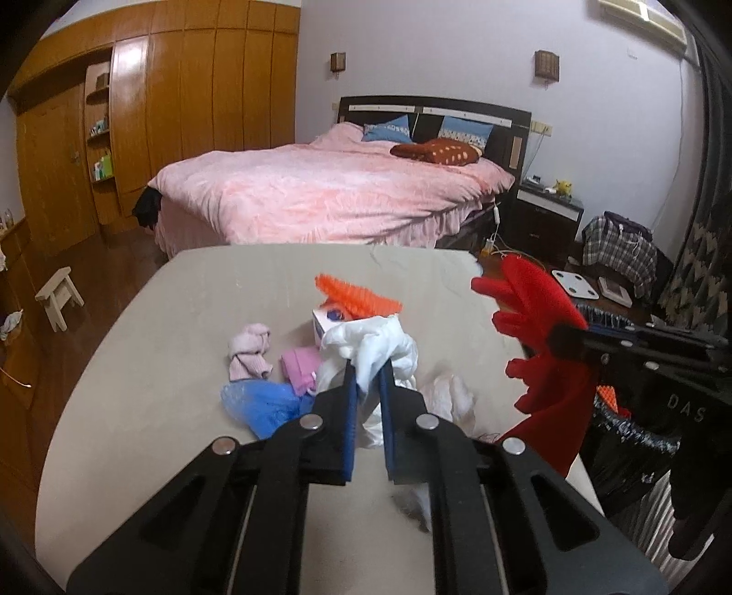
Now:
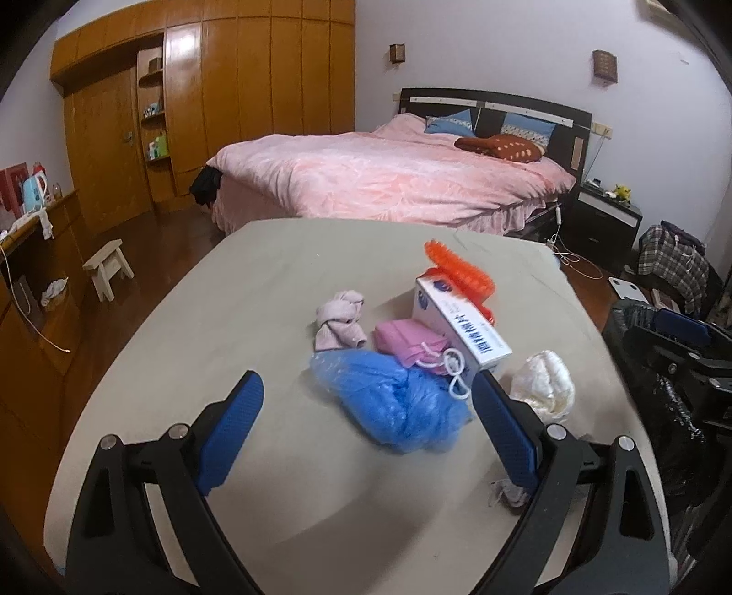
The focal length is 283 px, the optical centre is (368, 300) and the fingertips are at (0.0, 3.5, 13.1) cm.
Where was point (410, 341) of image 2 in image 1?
[303, 370]
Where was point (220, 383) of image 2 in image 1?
[152, 416]
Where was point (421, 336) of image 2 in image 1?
[313, 365]
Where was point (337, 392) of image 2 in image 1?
[243, 419]
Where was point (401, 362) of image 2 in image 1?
[295, 391]
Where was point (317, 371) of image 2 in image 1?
[226, 402]
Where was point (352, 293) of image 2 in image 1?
[257, 326]
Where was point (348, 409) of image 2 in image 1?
[255, 433]
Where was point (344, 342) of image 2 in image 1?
[252, 373]
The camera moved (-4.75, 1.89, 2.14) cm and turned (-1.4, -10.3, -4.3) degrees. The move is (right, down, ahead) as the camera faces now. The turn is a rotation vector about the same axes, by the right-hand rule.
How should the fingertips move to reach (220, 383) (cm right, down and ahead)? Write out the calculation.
In image 1: (152, 416)
Lens distortion: too large to triangulate
Estimated depth ≈ 21.4 cm
Right of the camera ≈ -12.9 cm
Down from the camera ≈ 7.2 cm
From the fingertips = (right, down, depth) − fingertips = (-12.9, 7.2, 21.4) − (0.0, 3.5, 13.1) = (-12.9, 3.7, 8.3) cm
Between the fingers? no
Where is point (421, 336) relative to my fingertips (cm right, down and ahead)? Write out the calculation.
In image 1: (313, 365)
Lens distortion: small
Corrected for the turn = (313, 365) rotated by (1.4, 10.3, 4.3) degrees = (360, 354)
Parallax in x = 360 − 421 = -61 px
Pixels from centre = 360 − 368 = -8 px
Depth = (focal length × move right − pixels from centre × move ahead) / parallax = (283 × (-4.75) − (-8) × 2.14) / (-61) = (-1344.25 − (-17.12)) / (-61) = -1327.13 / (-61) = 21.8 cm
Right of the camera = (x − centre x) × depth / focal length = (421 − 368) × 21.8 / 283 = 4.1 cm
Down from the camera = (y − centre y) × depth / focal length = (336 − 300) × 21.8 / 283 = 2.8 cm
From the fingertips = (right, down, depth) − fingertips = (4.1, 2.8, 21.8) − (0.0, 3.5, 13.1) = (4.1, -0.7, 8.7) cm
Between the fingers? no
